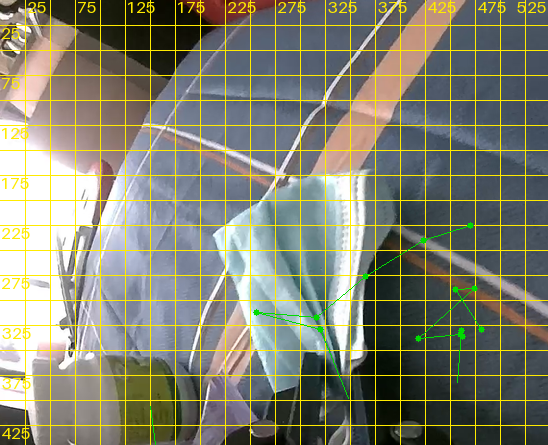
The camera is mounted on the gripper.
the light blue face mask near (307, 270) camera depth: 5in.
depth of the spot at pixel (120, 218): 13in.
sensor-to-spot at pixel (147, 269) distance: 10in.
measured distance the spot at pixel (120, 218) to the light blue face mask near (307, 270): 11in.
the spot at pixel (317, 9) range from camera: 9in.
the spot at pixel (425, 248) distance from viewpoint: 4in.
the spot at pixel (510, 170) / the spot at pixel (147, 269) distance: 10in.
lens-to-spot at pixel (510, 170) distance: 4in.
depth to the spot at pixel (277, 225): 5in.
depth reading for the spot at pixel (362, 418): 3in.
